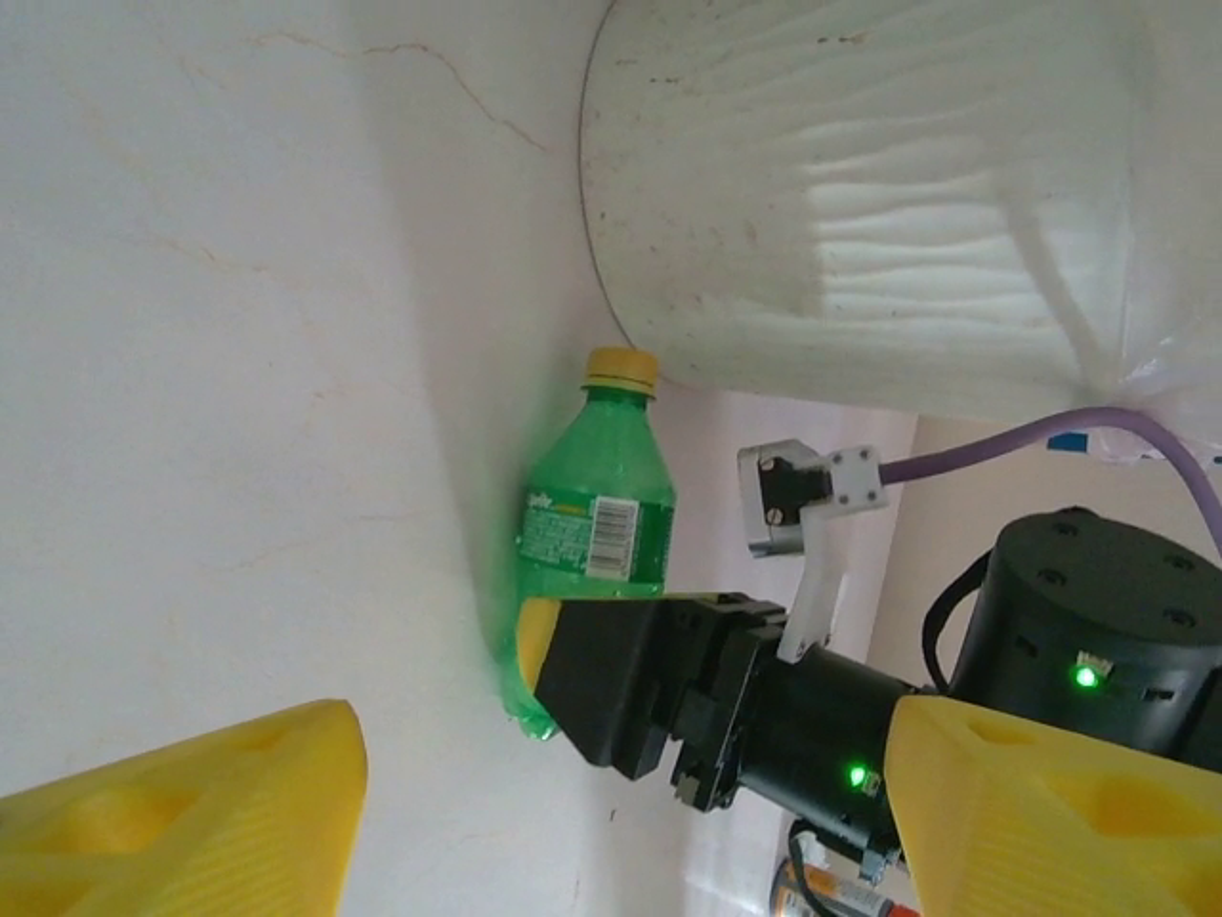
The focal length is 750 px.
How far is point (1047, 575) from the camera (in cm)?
18.7
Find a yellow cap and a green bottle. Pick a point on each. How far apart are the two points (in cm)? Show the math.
Yellow cap: at (617, 367), depth ≈ 30.8 cm
Green bottle: at (600, 491), depth ≈ 29.6 cm
Gap across the image ≈ 5.1 cm
Depth gap = 30.8 - 29.6 = 1.2 cm
Distance = √(gap across the image² + depth gap²) = √(5.1² + 1.2²) = 5.2 cm
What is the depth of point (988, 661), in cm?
19.5
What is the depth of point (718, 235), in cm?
28.8
